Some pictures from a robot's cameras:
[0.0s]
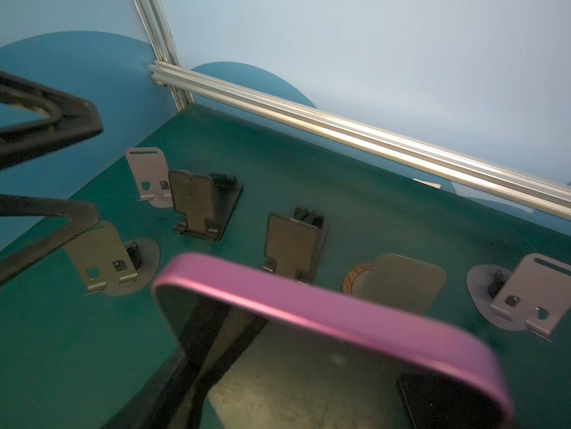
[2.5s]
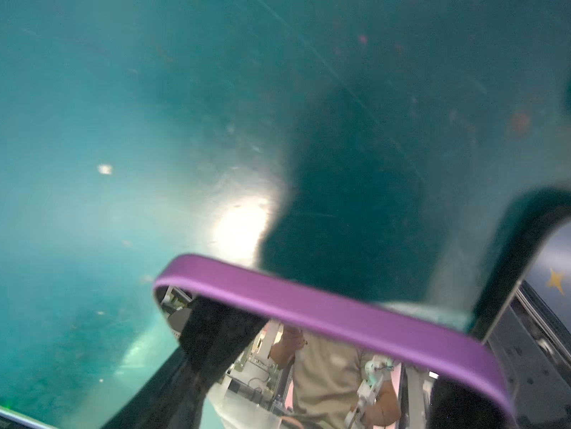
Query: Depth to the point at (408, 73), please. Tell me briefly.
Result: Depth: 7.1 centimetres.
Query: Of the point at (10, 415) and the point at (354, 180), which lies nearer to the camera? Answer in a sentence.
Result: The point at (354, 180) is closer to the camera.
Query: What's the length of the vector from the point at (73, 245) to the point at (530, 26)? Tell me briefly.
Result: Estimated: 22.0 centimetres.
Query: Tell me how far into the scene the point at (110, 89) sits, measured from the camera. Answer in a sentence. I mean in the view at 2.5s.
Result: It's about 10.1 centimetres away.
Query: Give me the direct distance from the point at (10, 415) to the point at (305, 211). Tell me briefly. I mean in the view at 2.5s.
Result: 41.2 centimetres
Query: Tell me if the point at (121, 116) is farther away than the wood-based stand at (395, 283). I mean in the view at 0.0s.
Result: Yes
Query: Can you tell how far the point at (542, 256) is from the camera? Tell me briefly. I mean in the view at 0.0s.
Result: 25.9 centimetres or so.
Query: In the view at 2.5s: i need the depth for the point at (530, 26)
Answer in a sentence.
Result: I'd say 6.0 centimetres.
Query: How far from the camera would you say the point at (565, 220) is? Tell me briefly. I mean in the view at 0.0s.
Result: Around 37.1 centimetres.
